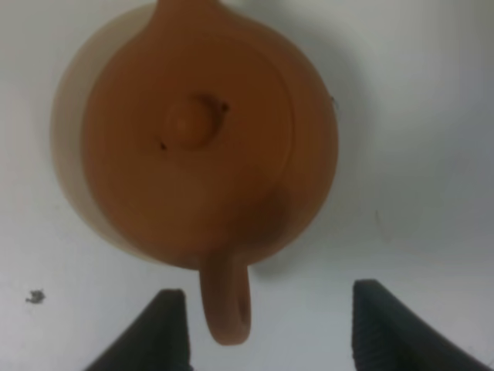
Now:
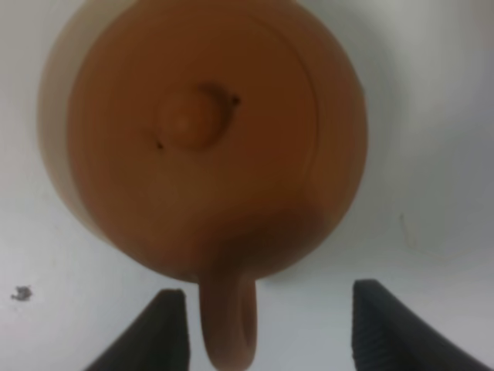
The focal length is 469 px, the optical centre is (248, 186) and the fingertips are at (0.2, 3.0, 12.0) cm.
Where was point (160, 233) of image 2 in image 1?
[164, 220]
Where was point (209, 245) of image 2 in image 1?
[207, 228]
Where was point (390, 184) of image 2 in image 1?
[364, 183]
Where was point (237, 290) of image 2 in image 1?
[232, 269]
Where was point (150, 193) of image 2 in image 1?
[155, 186]
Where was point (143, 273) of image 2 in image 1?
[146, 271]
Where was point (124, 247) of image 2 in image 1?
[131, 239]
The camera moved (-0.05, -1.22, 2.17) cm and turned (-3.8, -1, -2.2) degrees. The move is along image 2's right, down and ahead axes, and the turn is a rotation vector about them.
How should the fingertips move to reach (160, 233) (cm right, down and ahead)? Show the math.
Match in image 1: (164, 220)
Lens distortion: small
With the camera's turn undone = (164, 220) rotated by (3.8, 1, 2.2) degrees = (172, 186)
Parallax in y = 186 − 233 = -47 px
Pixels from centre = 186 − 186 = 0 px
Depth = (focal length × move down − pixels from centre × move ahead) ÷ parallax = (469 × (-1.22) − 0 × 2.17) ÷ (-47) = (-572.18 − 0) ÷ (-47) = -572.18 ÷ (-47) = 12.2 cm
Right of the camera = (x − centre x) × depth ÷ focal length = (160 − 248) × 12.2 ÷ 469 = -2.3 cm
Down from the camera = (y − centre y) × depth ÷ focal length = (233 − 186) × 12.2 ÷ 469 = 1.2 cm
Offset = (right, down, depth) − fingertips = (-2.3, 1.2, 12.2) − (0.2, 3.0, 12.0) = (-2.5, -1.8, 0.2) cm
Between the fingers? maybe
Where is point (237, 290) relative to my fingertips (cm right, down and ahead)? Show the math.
Match in image 1: (232, 269)
Lens distortion: small
With the camera's turn undone = (232, 269) rotated by (3.8, 1, 2.2) degrees = (238, 237)
Parallax in y = 237 − 290 = -53 px
Pixels from centre = 237 − 186 = 51 px
Depth = (focal length × move down − pixels from centre × move ahead) ÷ parallax = (469 × (-1.22) − 51 × 2.17) ÷ (-53) = (-572.18 − 110.67) ÷ (-53) = -682.85 ÷ (-53) = 12.9 cm
Right of the camera = (x − centre x) × depth ÷ focal length = (237 − 248) × 12.9 ÷ 469 = -0.3 cm
Down from the camera = (y − centre y) × depth ÷ focal length = (290 − 186) × 12.9 ÷ 469 = 2.9 cm
Offset = (right, down, depth) − fingertips = (-0.3, 2.9, 12.9) − (0.2, 3.0, 12.0) = (-0.5, -0.1, 0.9) cm
Between the fingers? maybe
